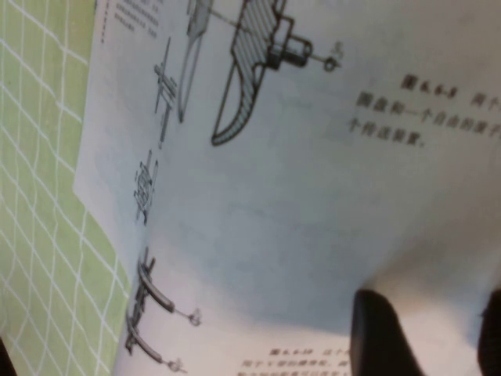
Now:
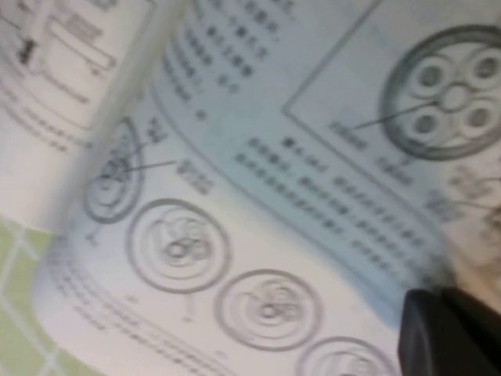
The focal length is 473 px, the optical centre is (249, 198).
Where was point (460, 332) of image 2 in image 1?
on the gripper
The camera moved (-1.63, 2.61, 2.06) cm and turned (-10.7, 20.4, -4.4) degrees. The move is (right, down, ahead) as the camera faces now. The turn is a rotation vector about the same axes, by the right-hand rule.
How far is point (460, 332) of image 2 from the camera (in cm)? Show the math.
In image 1: it moves with the camera, so can't triangulate
Depth by eye: about 9.2 cm
